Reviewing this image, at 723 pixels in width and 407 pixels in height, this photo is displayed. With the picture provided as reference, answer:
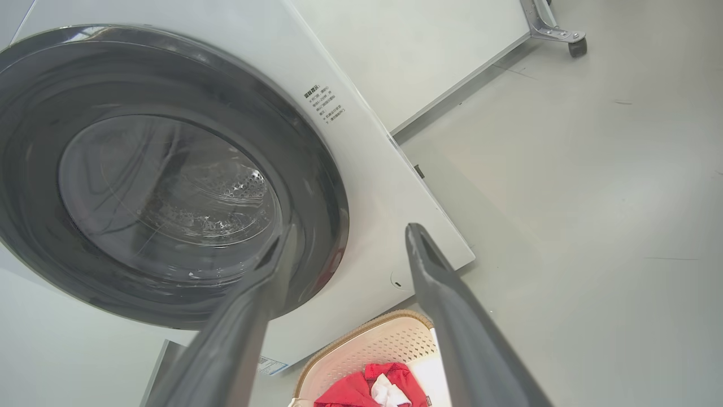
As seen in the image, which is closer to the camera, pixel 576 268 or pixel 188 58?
pixel 188 58

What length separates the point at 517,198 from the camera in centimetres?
61.2

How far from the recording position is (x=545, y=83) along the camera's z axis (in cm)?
77.6

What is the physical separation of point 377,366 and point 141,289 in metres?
0.444

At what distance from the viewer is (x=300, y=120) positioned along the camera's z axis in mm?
328

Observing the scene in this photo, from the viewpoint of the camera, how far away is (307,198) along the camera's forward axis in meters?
0.394

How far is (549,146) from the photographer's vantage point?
639 millimetres

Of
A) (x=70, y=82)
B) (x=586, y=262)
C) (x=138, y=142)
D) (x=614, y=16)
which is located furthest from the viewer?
(x=614, y=16)

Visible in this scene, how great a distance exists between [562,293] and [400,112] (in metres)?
0.722

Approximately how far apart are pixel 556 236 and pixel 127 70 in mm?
666

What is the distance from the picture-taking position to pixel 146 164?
390mm

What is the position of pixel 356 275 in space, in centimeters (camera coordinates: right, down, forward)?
(-0.9, 9.3, 51.8)

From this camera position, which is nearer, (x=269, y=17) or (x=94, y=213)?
(x=269, y=17)

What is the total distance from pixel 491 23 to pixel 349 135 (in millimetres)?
785

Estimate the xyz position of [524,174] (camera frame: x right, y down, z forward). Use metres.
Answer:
(0.377, -0.115, 0.637)

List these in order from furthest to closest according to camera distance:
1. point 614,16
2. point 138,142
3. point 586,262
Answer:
point 614,16
point 586,262
point 138,142

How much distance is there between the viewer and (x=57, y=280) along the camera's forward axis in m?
0.411

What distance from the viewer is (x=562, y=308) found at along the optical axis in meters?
0.432

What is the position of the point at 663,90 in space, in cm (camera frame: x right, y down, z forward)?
(61.2, -27.1, 52.4)

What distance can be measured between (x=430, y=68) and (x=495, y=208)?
1.702ft

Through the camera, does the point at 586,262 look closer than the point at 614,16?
Yes

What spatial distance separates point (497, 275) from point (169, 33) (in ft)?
1.976

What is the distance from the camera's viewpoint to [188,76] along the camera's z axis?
0.285 meters
